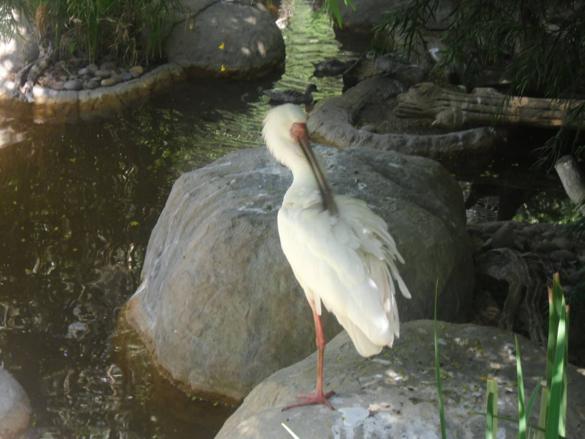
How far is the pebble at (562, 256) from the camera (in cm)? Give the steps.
Edge pixels: (549, 256), (575, 255)
True size ≈ 9.8 cm
Size in pixels = √((575 − 549)² + (256 − 255)²) = 26 px
Focal length ≈ 1560 px
Depth = focal length × true size ÷ size in pixels = 1560 × 9.8 ÷ 26 = 588.0 cm
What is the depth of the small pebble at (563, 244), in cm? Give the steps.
Edge pixels: (552, 242), (572, 244)
True size ≈ 7.9 cm
Size in pixels = √((572 − 552)² + (244 − 242)²) = 20 px
Depth = focal length × true size ÷ size in pixels = 1560 × 7.9 ÷ 20 = 616.2 cm
